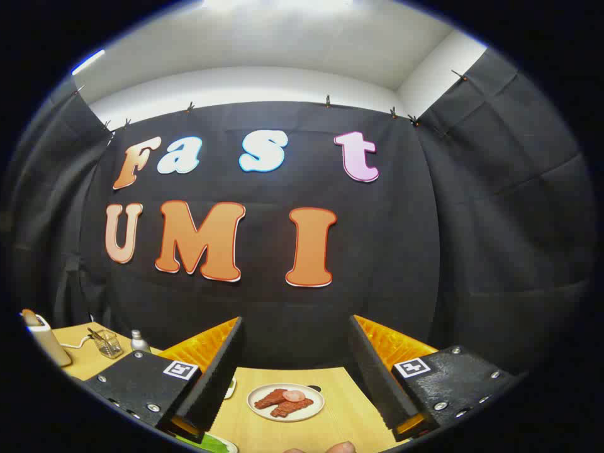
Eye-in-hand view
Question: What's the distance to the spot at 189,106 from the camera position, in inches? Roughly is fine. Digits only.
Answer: 35

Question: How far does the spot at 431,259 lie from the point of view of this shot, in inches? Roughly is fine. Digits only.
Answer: 29

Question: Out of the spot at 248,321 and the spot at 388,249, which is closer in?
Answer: spot at 248,321

